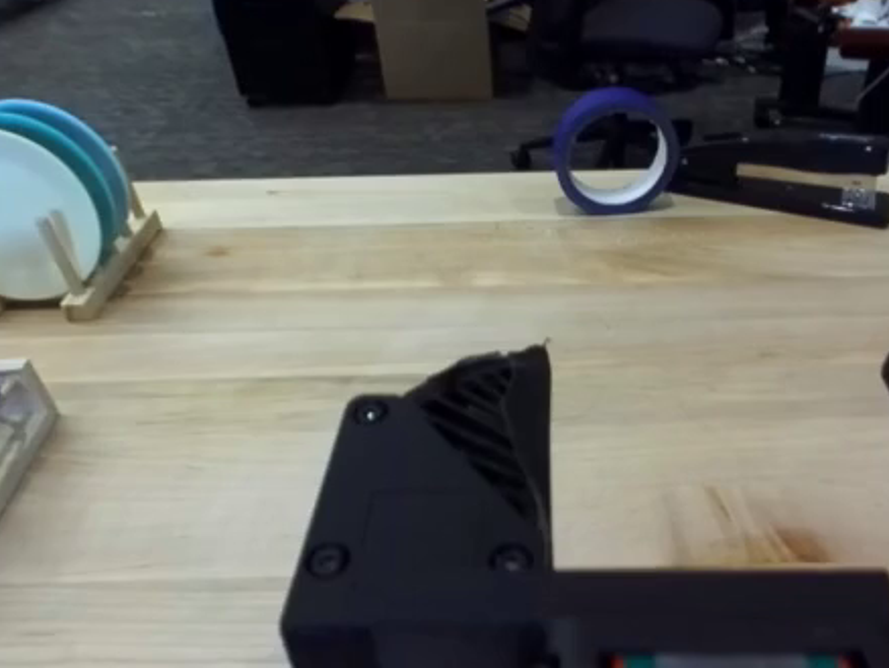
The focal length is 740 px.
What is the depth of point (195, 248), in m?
0.568
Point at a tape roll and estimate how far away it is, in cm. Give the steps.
Position in the image: (609, 100)
Edge pixels: (617, 88), (617, 212)
Apparent span = 212 − 88 = 124 px
True span ≈ 9.5 cm
Distance from the camera = focal length × true span / apparent span = 740 × 9.5 / 124 = 56.7 cm
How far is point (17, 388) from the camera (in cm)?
39.4
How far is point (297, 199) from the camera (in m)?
0.627
